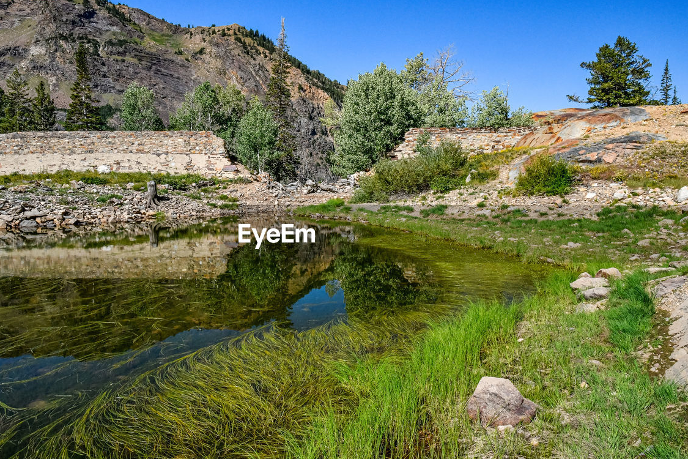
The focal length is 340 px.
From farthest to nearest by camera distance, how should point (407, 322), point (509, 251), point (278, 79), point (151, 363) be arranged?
point (278, 79), point (509, 251), point (407, 322), point (151, 363)

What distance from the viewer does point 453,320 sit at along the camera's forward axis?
5.64 metres

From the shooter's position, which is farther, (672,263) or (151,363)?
(672,263)

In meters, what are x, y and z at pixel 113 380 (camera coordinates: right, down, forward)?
(-2.77, 1.81, 3.95)

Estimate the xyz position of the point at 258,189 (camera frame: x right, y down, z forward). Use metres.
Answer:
(-7.48, -3.50, 29.29)

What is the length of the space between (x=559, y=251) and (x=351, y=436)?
393 inches

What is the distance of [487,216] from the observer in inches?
626

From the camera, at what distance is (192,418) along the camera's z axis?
330cm

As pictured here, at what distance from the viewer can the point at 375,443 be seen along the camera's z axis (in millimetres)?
2860

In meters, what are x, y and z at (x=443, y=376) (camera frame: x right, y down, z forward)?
(1.13, 1.69, 3.87)

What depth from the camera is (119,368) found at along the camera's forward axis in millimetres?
4201

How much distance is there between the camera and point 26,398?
3.56 meters

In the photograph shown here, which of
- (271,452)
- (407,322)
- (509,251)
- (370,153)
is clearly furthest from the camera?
(370,153)

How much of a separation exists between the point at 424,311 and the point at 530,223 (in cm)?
980

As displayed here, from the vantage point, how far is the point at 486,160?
21.9 metres

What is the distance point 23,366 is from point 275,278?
200 inches

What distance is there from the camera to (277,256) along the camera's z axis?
11.3m

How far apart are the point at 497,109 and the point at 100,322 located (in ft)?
114

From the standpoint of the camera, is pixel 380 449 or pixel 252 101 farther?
pixel 252 101

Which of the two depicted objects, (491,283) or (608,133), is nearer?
(491,283)

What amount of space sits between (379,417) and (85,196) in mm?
26821

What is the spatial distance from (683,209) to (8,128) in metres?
83.0

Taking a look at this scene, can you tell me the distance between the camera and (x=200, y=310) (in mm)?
6271
